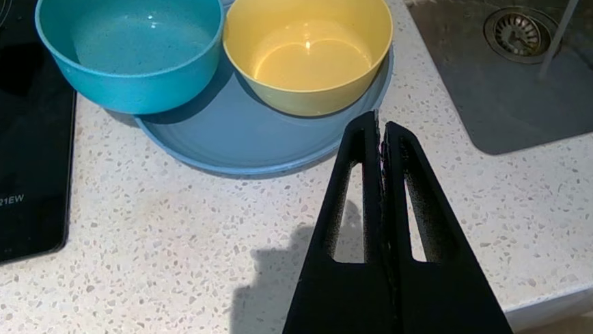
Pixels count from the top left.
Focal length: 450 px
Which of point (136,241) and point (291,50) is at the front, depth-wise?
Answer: Point (136,241)
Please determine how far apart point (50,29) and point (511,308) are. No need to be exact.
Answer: 34 centimeters
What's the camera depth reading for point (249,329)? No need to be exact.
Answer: 27 centimeters
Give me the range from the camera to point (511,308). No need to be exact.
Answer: 26 centimeters
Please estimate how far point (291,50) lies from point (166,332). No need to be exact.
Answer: 22 centimeters
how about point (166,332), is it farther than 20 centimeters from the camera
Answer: Yes
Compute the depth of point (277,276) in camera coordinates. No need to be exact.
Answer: 28 centimeters
